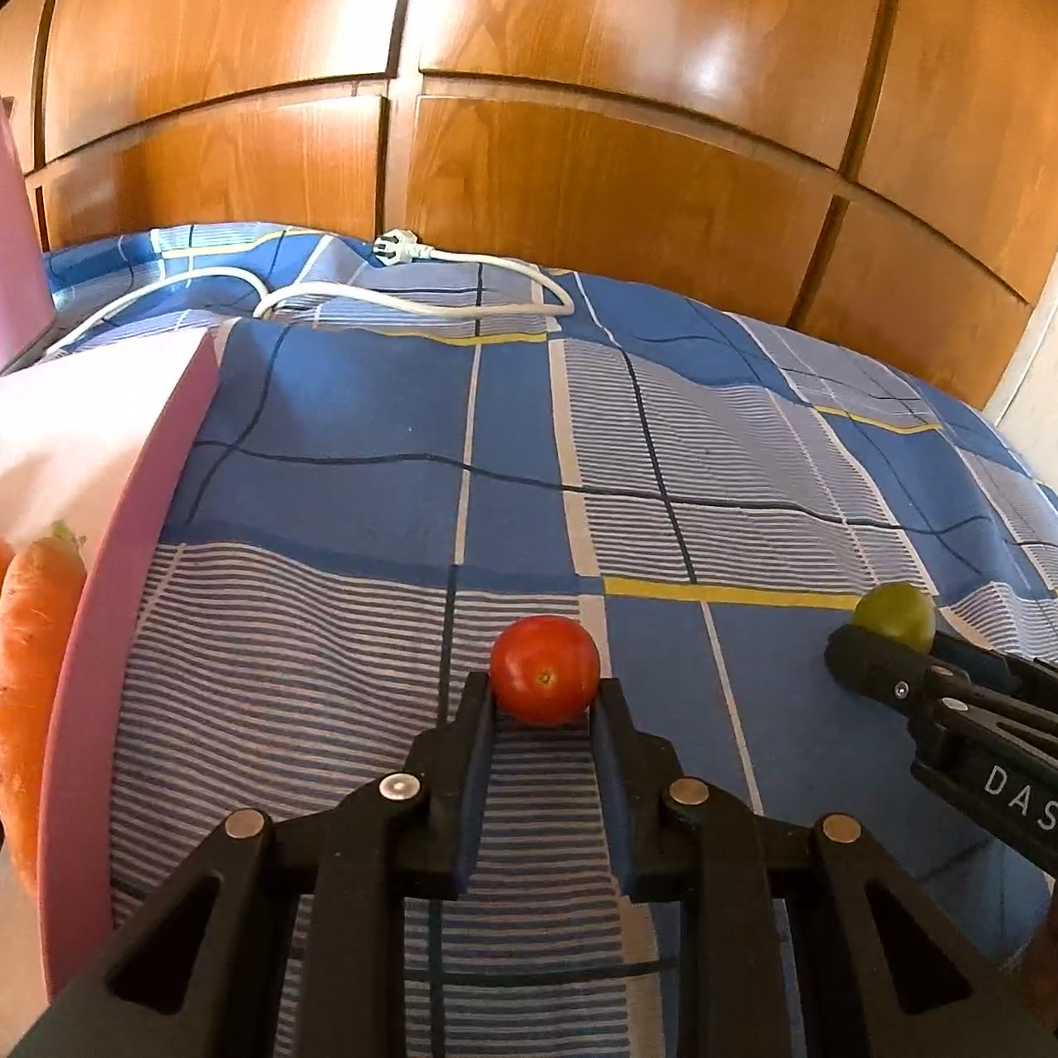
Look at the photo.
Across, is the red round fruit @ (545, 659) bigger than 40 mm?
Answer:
no
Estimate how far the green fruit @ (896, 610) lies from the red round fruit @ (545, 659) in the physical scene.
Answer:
117 mm
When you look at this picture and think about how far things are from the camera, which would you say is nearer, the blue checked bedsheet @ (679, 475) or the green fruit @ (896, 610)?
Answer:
the green fruit
